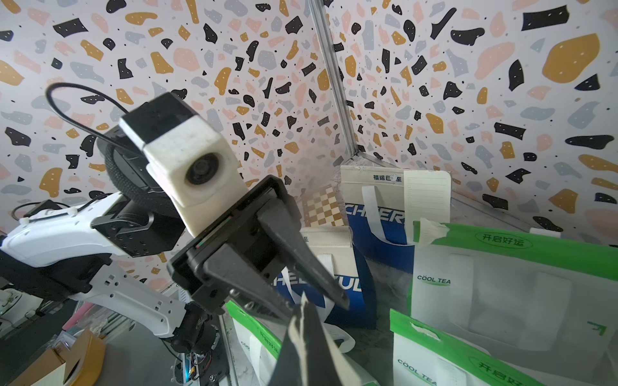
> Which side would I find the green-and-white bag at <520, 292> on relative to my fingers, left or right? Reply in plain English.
Relative to the end effector, the green-and-white bag at <520, 292> falls on the right.
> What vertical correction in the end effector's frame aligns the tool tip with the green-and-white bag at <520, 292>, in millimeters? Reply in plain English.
For the arm to point straight at the green-and-white bag at <520, 292>, its up/down shift in gripper coordinates is 132 millimeters down.
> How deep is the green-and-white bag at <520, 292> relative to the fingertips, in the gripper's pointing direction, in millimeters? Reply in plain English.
Projected onto the approach axis, the distance from the fingertips to the green-and-white bag at <520, 292> comes to 123 millimeters.
